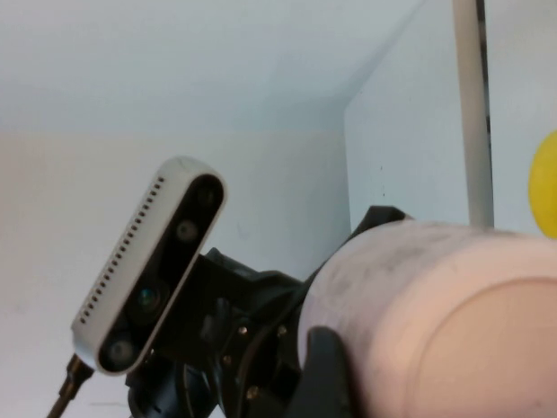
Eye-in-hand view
What's the distance between the surface at (100, 151) and the surface at (410, 205) in centimetres? Just the number.
79.3
What's the distance between the surface at (157, 246) and the surface at (518, 99) in centimetres? Just the number.
48.9
What's the distance between the surface at (209, 138) and the surface at (52, 210) in centimetres? Just the number.
41.5
Is the surface at (100, 151) more distant from the camera than 90 cm? True or false?
True.
